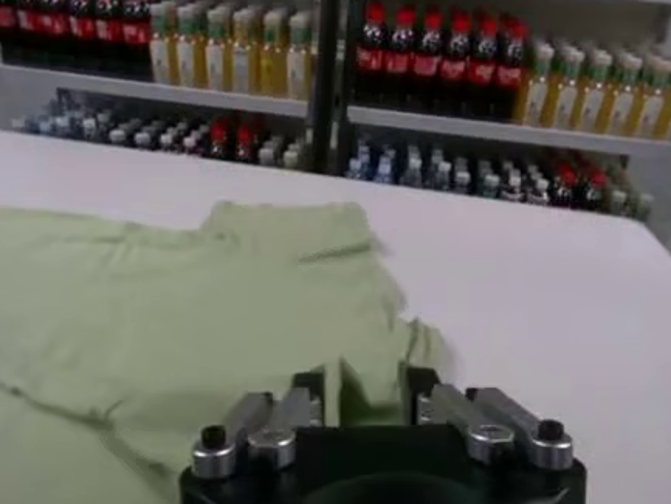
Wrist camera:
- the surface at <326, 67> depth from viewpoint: 124 cm
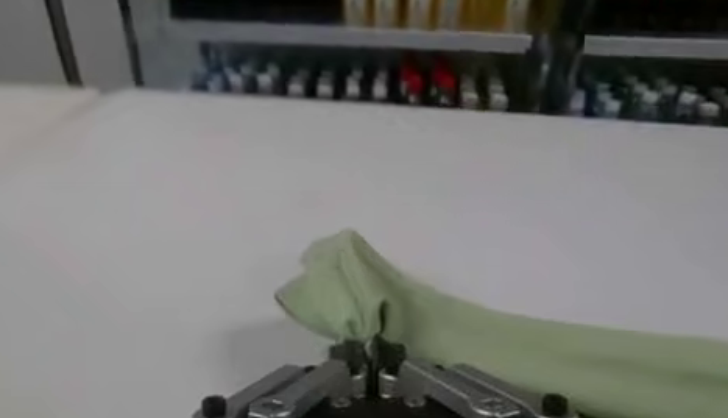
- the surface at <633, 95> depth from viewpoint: 130 cm
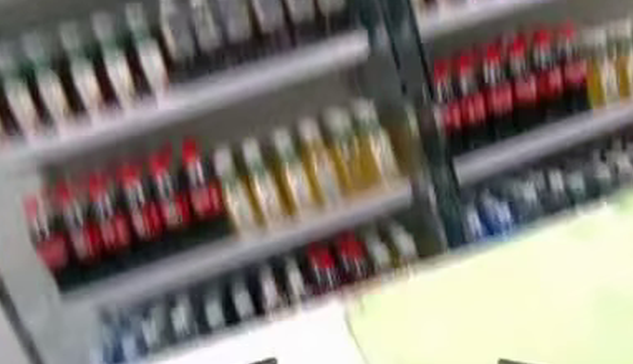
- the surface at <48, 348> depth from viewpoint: 125 cm
